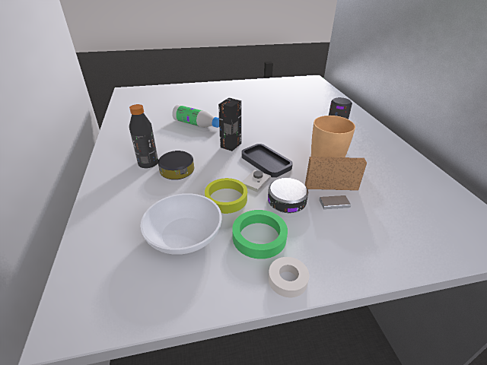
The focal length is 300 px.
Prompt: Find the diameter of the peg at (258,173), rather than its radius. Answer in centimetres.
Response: 2 centimeters

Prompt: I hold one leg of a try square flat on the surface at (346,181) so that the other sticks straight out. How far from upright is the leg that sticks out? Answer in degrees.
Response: 90°

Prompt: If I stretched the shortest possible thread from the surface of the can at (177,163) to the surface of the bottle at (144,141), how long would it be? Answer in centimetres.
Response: 2 centimeters

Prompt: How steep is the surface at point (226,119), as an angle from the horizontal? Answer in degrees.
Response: 90°

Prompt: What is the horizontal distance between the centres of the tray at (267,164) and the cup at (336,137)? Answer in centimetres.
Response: 15 centimeters

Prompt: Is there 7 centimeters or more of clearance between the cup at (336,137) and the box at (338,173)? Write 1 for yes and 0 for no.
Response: 0

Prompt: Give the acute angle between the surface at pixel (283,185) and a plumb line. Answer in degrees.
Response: 90°

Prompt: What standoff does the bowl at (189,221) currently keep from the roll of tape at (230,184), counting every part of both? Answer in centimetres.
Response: 2 centimeters

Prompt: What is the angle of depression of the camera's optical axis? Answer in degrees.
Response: 37°

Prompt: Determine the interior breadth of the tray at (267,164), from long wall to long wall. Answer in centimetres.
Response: 6 centimeters

